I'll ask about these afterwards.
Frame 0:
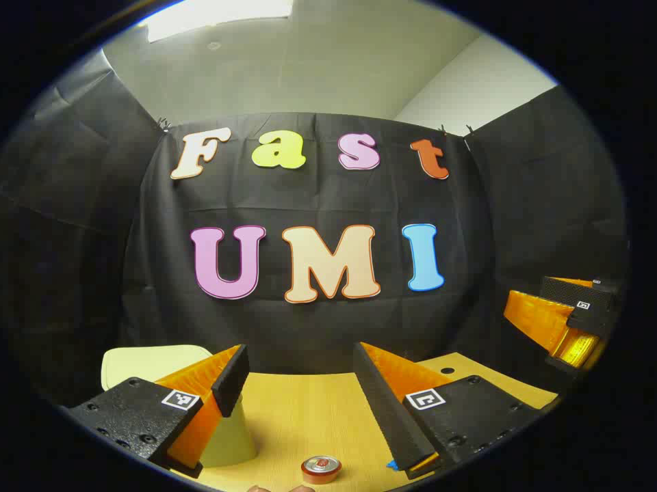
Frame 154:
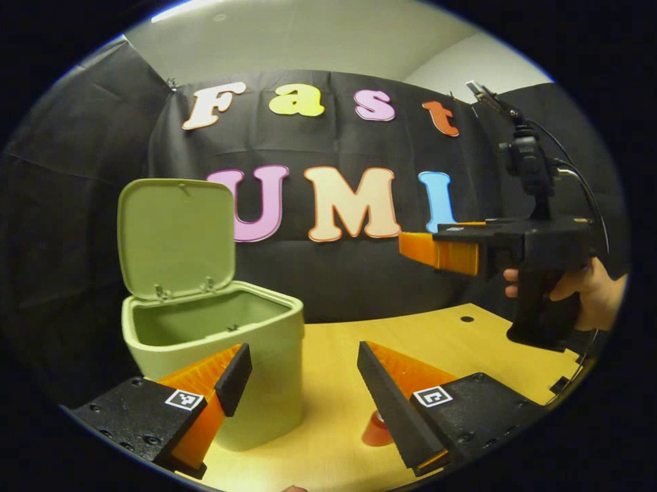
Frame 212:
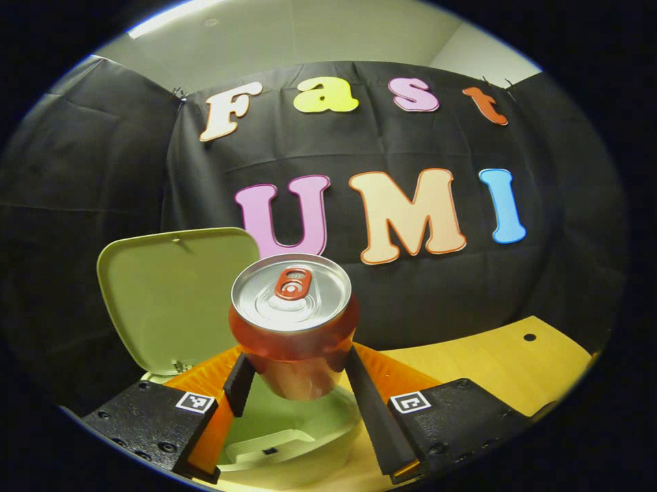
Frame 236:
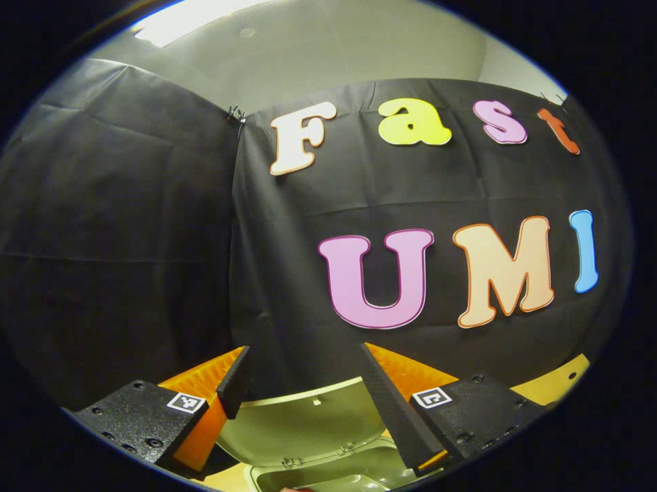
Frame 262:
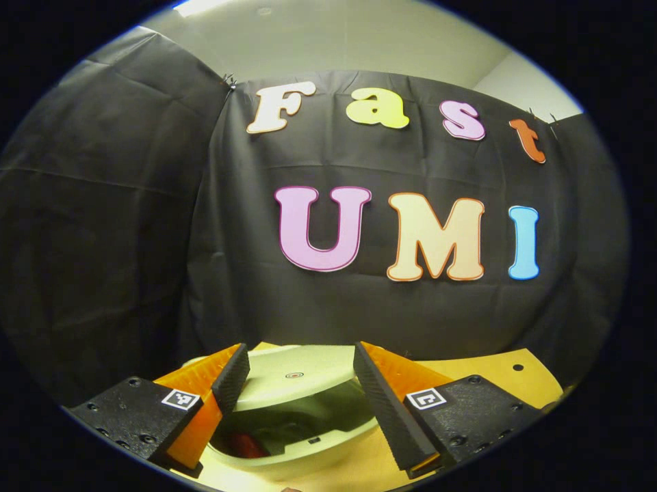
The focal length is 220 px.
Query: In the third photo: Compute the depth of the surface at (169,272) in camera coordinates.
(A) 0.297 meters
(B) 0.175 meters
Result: B
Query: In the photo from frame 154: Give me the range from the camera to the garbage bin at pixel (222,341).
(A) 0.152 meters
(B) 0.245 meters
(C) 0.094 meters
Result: A
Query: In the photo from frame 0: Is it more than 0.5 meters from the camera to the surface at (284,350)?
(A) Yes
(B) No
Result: A
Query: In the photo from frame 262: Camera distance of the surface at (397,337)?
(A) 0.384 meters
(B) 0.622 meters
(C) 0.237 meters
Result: B
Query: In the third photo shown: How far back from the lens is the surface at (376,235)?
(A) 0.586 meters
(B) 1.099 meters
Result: A
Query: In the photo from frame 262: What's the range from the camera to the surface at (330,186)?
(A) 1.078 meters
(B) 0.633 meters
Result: B
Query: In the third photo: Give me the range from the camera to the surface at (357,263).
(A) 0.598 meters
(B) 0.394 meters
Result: A
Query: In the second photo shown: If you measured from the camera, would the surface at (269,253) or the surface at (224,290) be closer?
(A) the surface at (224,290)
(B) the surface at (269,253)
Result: A
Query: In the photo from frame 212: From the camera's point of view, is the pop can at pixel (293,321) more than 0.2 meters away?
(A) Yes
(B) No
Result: B
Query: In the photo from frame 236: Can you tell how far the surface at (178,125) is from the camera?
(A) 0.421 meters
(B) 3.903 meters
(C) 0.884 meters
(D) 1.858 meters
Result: A
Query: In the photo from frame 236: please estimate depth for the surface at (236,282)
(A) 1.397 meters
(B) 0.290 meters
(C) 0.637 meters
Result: C
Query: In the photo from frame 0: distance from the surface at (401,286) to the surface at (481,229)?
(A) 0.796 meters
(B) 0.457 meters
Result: B
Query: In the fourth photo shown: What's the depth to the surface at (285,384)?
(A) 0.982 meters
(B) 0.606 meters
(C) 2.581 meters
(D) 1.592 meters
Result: B
